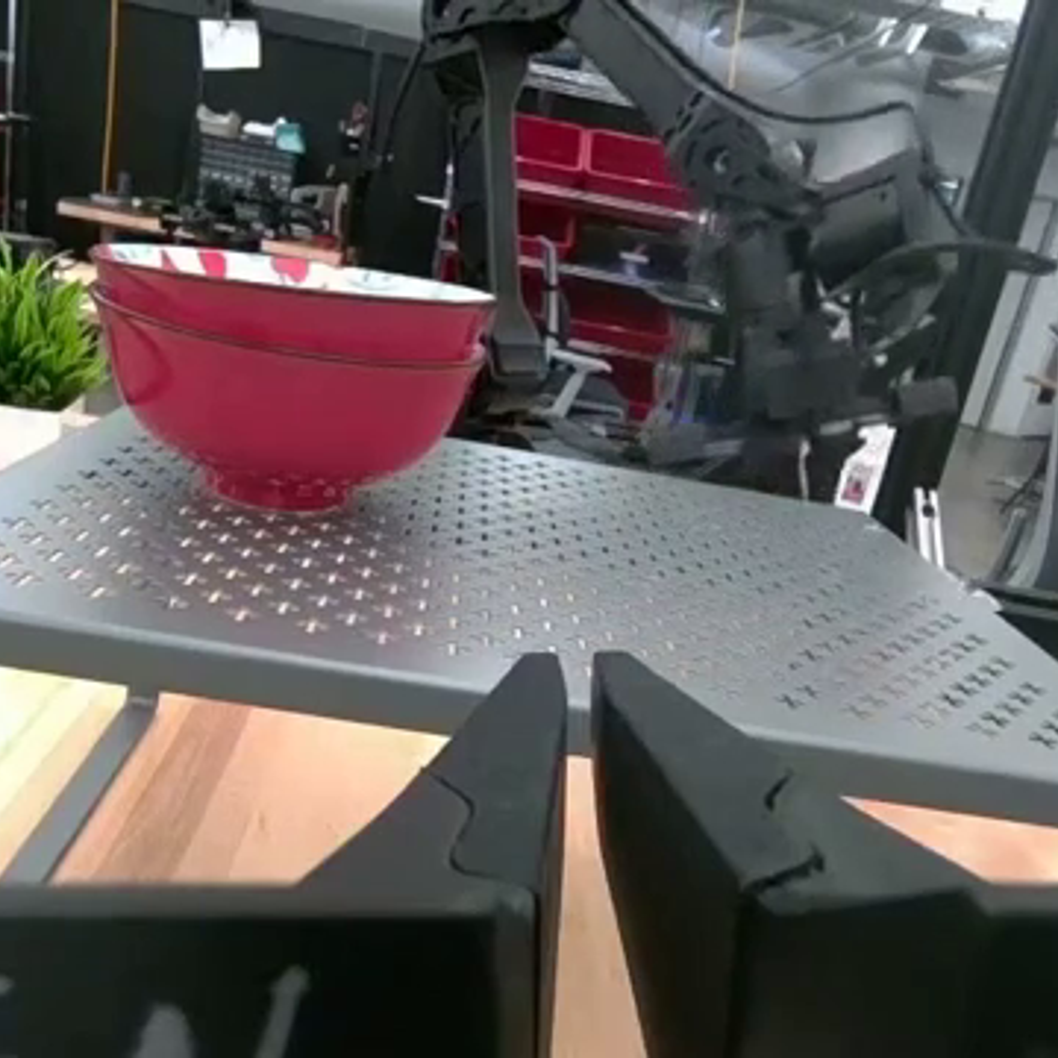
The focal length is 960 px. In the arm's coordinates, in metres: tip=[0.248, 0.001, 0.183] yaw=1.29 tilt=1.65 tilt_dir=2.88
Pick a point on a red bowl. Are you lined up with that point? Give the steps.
Red bowl: pixel (295, 424)
Spot straight below the gripper: (513, 993)
Error right in the picture ≈ -0.064 m
Error up in the picture ≈ 0.147 m
Picture right, in the arm's axes = (cos(yaw), sin(yaw)) = (cos(1.29), sin(1.29)) = (0.277, 0.961)
Picture up, in the arm's axes = (-sin(yaw), cos(yaw)) = (-0.961, 0.277)
Move = error right × picture right + error up × picture up = -0.064 × (0.277, 0.961) + 0.147 × (-0.961, 0.277) = (-0.159, -0.021) m
New position = tip + move = (0.248, 0.001) + (-0.159, -0.021) = (0.089, -0.020) m
Length of the move = √((-0.159)² + (-0.021)²) = 0.160 m
Lined up (within 0.02 m)? 0.160 ≥ 0.02, so no
